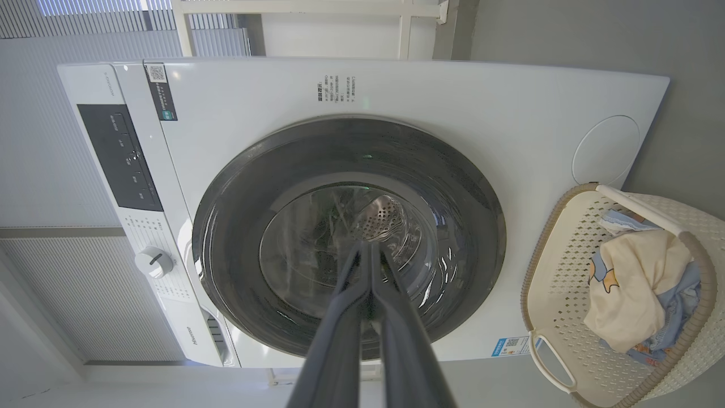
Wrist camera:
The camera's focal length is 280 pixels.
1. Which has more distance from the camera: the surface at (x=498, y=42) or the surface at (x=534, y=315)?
the surface at (x=498, y=42)
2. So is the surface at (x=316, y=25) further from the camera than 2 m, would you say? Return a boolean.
false
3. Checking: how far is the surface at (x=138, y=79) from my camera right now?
0.312 m
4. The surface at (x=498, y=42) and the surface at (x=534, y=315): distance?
0.746 m
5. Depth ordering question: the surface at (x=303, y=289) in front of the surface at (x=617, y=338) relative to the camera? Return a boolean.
false
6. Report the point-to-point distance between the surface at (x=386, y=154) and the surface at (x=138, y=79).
0.299 m
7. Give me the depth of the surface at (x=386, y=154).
0.333 m
